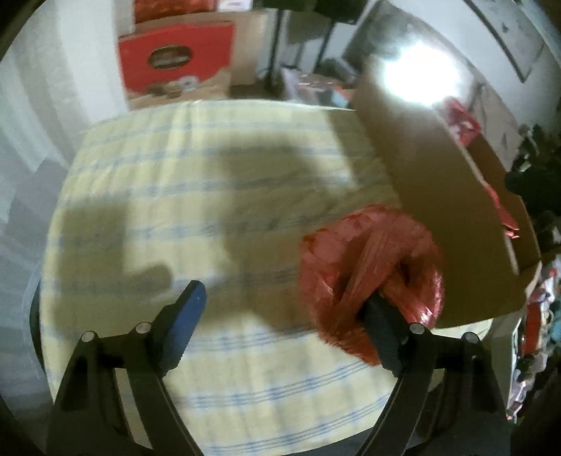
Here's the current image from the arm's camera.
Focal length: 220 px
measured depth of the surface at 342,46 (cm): 70.7
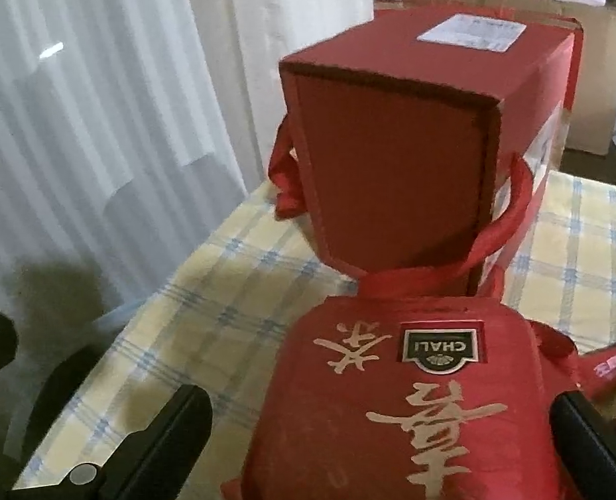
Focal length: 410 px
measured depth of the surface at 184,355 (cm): 18.2
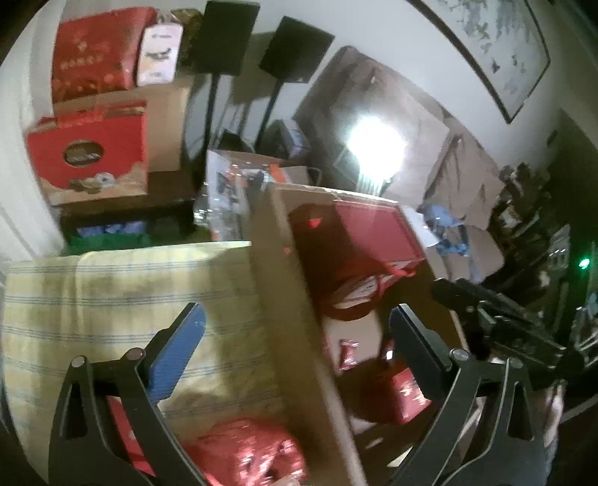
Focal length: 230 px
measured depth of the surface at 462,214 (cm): 117.5
